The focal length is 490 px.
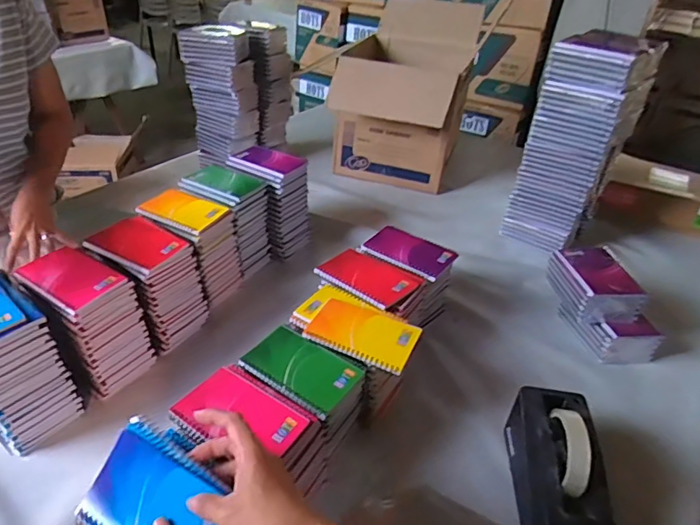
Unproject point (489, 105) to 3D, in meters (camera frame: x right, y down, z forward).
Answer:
(0.529, -0.604, 1.925)

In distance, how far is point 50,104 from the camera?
932 mm

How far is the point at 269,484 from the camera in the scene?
36.4 cm

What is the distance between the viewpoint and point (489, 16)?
173.9 cm

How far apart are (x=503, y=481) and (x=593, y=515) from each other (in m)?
0.111

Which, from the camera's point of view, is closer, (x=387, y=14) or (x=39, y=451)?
(x=39, y=451)

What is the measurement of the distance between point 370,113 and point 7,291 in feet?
2.680

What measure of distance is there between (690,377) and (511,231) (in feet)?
1.317

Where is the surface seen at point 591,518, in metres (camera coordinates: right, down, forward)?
(0.242, 0.258, 0.514)

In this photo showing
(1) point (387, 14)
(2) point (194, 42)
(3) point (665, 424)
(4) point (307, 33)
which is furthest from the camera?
(4) point (307, 33)

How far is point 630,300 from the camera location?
0.769 m

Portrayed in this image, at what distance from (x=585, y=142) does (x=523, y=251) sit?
0.255 m

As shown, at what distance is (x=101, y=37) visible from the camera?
2.196 meters

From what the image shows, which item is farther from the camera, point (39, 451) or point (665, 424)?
point (665, 424)

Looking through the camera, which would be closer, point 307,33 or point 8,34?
point 8,34

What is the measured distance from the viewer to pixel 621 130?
933 millimetres

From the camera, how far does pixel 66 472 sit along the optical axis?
21.96 inches

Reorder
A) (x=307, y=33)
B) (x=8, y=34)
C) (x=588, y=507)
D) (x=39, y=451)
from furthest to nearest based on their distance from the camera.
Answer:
(x=307, y=33) → (x=8, y=34) → (x=39, y=451) → (x=588, y=507)

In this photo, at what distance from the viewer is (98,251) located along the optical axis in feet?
2.173

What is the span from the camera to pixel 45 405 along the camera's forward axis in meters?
0.582

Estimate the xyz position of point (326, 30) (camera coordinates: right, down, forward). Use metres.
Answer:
(-0.105, -1.006, 2.114)

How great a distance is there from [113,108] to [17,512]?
2310 millimetres

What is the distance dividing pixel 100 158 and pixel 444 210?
150.2 centimetres
